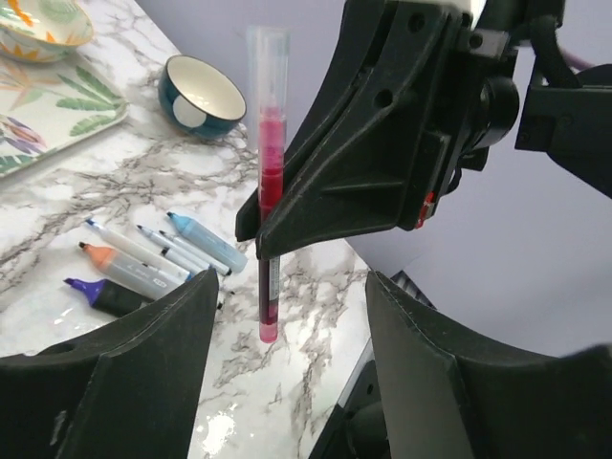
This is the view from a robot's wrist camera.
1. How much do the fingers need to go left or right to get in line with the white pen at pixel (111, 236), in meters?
Maybe 0.179 m left.
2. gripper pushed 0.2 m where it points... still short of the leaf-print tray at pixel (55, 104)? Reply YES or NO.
YES
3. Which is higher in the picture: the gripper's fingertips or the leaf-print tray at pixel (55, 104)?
In the picture, the leaf-print tray at pixel (55, 104) appears higher than the gripper's fingertips.
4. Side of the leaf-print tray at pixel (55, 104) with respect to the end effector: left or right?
Left, no doubt.
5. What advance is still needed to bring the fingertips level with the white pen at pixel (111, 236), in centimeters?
Around 14.1 cm forward.
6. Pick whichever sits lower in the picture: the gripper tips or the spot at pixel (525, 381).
In the picture, the spot at pixel (525, 381) appears lower than the gripper tips.
